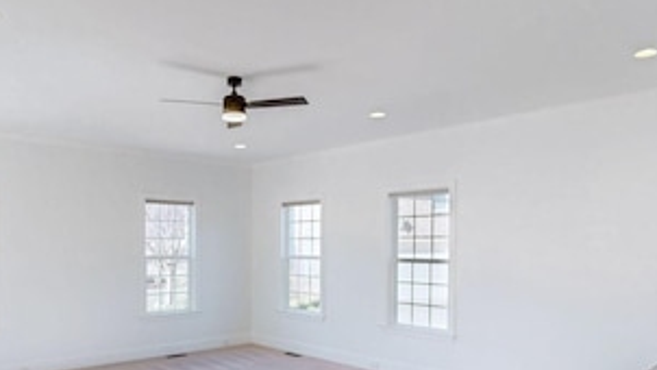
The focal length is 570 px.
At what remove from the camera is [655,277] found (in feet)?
16.0

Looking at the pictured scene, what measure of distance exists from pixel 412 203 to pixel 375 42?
333 centimetres

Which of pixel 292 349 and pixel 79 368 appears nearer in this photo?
pixel 79 368

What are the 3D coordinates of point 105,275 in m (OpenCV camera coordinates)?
(-2.81, 1.13, 6.75)

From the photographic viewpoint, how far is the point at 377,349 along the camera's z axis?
6.72 m

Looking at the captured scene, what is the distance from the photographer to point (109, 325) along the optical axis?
6725mm

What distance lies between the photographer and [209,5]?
3.03 meters

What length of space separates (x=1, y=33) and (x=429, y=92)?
10.5 feet

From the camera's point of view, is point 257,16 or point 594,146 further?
point 594,146

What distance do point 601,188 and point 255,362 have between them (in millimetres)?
4253

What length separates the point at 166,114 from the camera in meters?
5.29

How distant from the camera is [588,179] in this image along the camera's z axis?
533cm

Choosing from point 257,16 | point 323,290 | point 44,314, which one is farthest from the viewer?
point 323,290

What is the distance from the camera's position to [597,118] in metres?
5.32

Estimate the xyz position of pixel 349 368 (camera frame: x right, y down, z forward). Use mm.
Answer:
(219, 2229, 6753)

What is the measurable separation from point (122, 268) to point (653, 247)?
5.61 metres

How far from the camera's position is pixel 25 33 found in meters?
3.29

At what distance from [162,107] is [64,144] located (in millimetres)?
2194

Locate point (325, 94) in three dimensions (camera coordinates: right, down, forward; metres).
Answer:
(-0.06, -0.72, 4.83)

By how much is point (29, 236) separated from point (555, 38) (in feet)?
18.1

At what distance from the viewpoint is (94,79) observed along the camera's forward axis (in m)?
4.18

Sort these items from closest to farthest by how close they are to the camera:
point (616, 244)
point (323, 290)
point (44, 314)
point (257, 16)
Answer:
point (257, 16)
point (616, 244)
point (44, 314)
point (323, 290)

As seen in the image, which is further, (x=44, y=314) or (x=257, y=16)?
(x=44, y=314)
